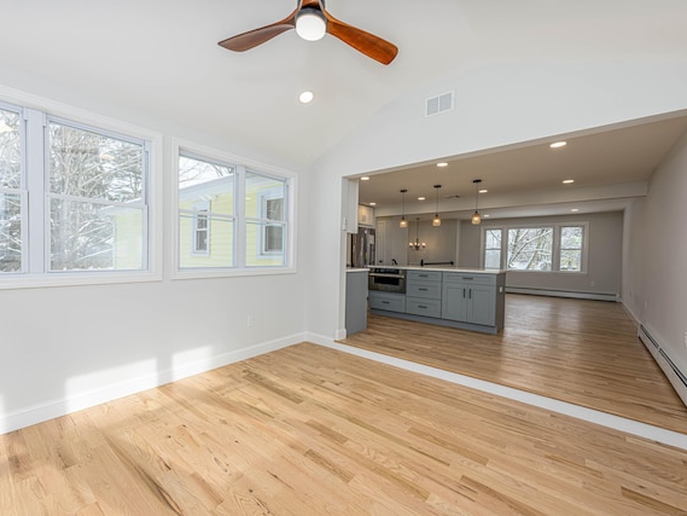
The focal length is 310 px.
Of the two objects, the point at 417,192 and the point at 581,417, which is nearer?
the point at 581,417

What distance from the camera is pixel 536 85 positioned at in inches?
102

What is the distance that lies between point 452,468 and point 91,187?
3.31m

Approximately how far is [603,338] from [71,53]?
665 centimetres

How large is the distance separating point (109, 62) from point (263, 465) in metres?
2.94

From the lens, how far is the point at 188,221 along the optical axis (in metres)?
3.13

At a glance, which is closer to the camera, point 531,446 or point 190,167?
point 531,446

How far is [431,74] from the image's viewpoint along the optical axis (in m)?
3.05

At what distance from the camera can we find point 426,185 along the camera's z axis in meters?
6.26

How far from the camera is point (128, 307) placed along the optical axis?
2.61 metres

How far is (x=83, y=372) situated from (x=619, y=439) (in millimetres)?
3967

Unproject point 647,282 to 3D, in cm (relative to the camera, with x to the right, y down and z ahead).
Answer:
(453, 36, 481)

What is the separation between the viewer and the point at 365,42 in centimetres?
198

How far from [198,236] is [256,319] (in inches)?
46.7

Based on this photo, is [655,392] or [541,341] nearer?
[655,392]

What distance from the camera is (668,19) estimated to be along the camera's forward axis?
6.01 feet

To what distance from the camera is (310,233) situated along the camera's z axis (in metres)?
4.30

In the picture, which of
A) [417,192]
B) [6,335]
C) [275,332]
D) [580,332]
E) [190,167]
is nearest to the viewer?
[6,335]

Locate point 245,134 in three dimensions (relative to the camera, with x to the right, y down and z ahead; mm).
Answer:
(-1070, -1339, 3347)

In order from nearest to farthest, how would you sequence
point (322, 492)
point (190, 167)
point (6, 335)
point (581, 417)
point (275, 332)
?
point (322, 492), point (6, 335), point (581, 417), point (190, 167), point (275, 332)

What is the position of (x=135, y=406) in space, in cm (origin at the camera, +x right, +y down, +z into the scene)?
(-167, 119, 244)

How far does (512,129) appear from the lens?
2.72 m

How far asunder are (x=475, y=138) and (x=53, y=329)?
3783 millimetres
